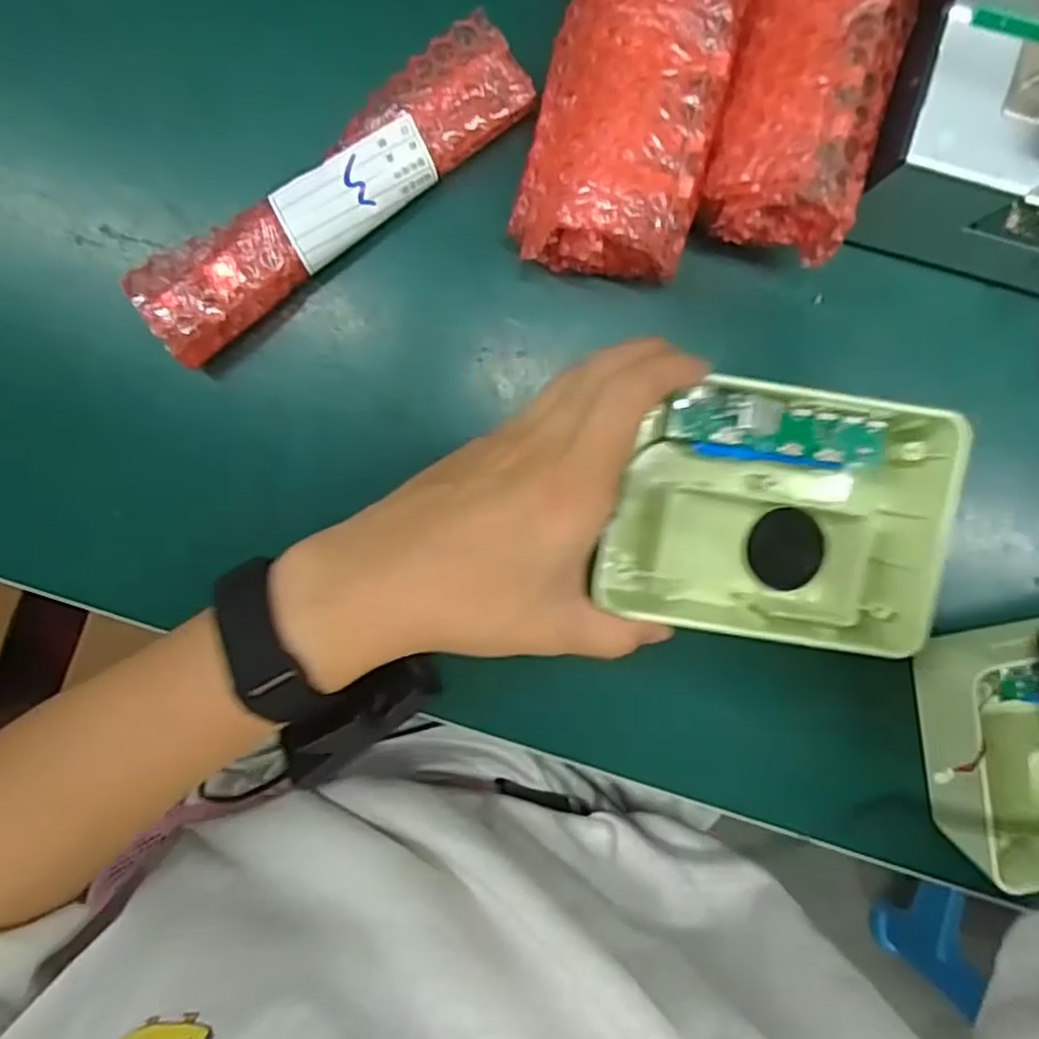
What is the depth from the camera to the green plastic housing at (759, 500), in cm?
32.0
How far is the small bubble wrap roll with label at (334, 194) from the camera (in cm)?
31.4
